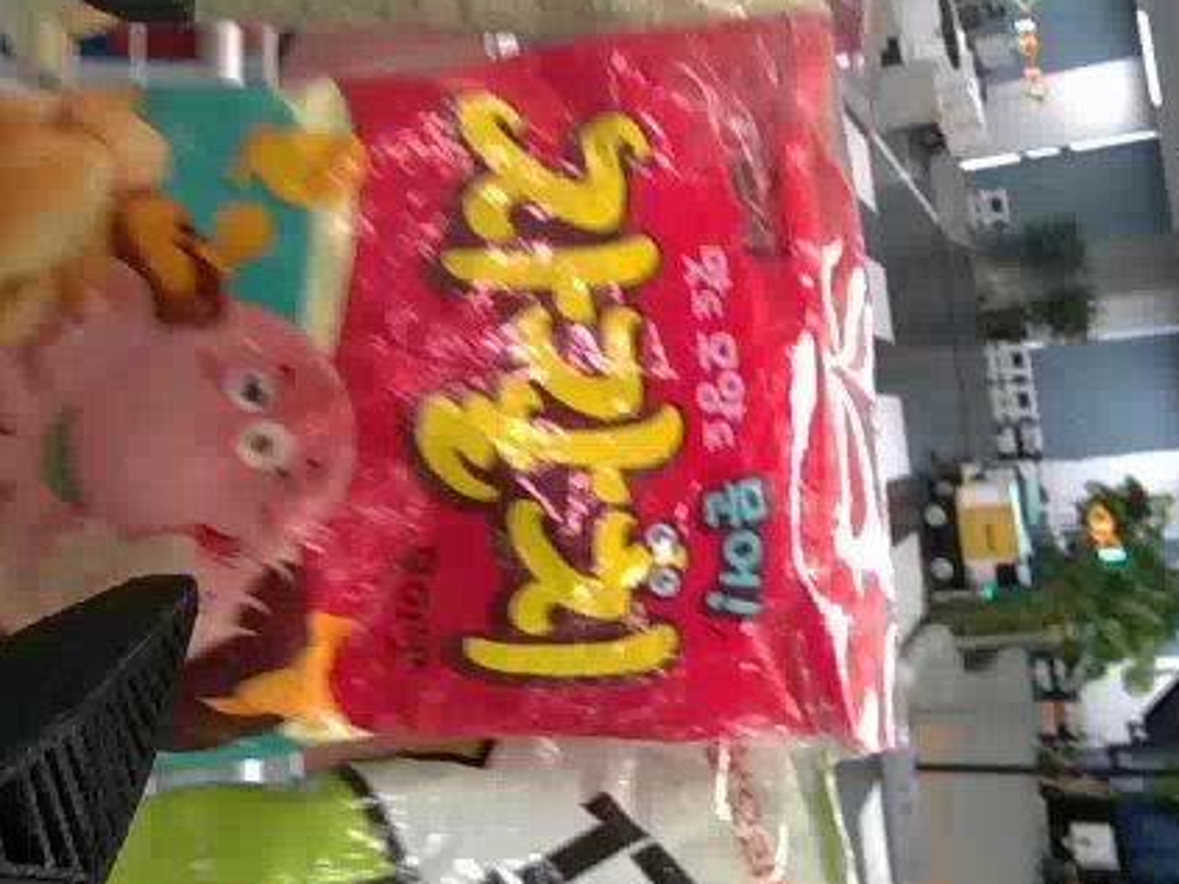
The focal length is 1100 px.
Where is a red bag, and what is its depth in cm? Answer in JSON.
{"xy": [497, 447], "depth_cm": 22.4}
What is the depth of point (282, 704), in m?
0.22
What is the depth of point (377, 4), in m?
0.27
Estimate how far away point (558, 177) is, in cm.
23.6
